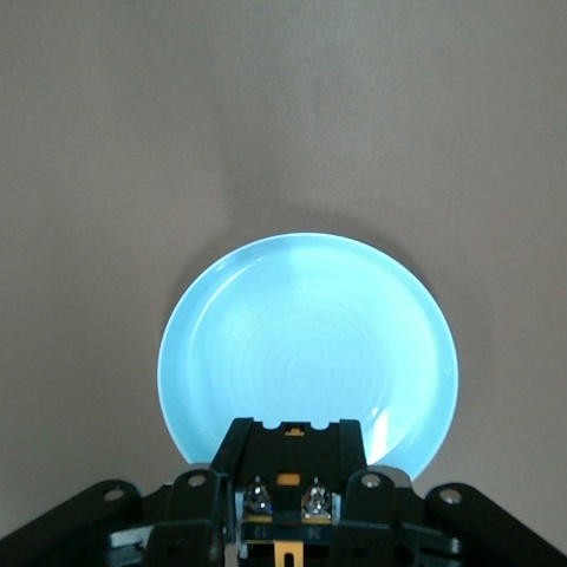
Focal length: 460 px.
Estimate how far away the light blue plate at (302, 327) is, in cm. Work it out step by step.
Physical size: about 18.3 cm
Opposite edges: (162, 341), (457, 362)
Size in pixels = sqrt((457 - 162)^2 + (362 - 341)^2) = 296 px
Distance = focal length * physical size / size in pixels = 460 * 18.3 / 296 = 28.4 cm
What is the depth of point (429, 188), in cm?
28.4
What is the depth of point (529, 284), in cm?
29.4
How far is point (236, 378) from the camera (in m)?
0.297
